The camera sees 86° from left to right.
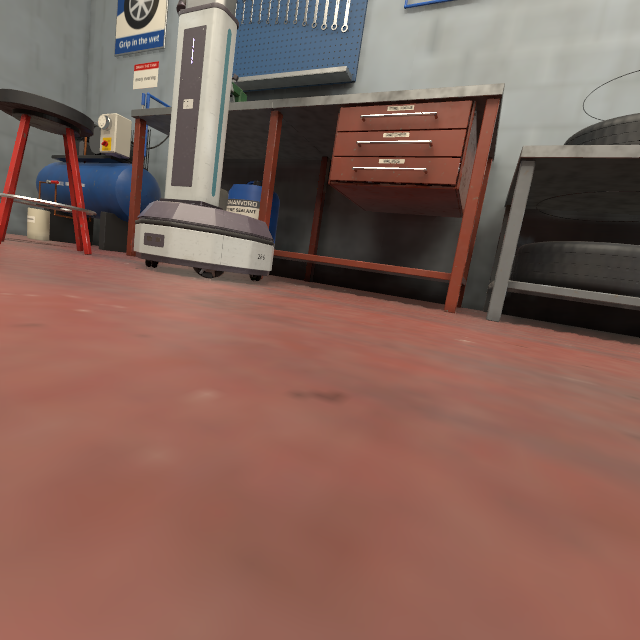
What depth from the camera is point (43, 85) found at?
2.955 metres

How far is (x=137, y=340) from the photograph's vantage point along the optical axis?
0.327 meters

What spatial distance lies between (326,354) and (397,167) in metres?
1.292

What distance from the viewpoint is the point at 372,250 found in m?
2.223

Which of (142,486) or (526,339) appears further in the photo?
(526,339)

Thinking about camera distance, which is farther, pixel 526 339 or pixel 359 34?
pixel 359 34

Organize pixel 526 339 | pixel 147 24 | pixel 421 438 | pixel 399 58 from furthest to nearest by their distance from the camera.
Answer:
1. pixel 147 24
2. pixel 399 58
3. pixel 526 339
4. pixel 421 438

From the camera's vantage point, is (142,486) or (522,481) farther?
(522,481)

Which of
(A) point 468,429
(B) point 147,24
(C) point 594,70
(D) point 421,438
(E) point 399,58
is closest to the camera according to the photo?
(D) point 421,438

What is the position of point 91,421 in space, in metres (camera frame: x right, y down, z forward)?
(-0.115, 0.051, 0.173)

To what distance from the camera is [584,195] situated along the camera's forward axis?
1.486 meters

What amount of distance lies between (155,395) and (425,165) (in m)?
1.458

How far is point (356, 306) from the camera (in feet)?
3.411

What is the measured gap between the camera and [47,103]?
138.3 centimetres

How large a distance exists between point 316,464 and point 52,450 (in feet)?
0.376

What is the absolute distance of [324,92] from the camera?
2.282 m

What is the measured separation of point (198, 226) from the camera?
1176 millimetres

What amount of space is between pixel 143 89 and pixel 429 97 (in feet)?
9.059

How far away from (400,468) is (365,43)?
2.692 metres

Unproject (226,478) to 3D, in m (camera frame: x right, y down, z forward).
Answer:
(-0.039, 0.067, 0.144)

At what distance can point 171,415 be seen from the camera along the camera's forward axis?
0.191m

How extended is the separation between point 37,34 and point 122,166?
1.676 m

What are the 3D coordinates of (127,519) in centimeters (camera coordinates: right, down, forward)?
(-6.5, 6.7, 11.5)
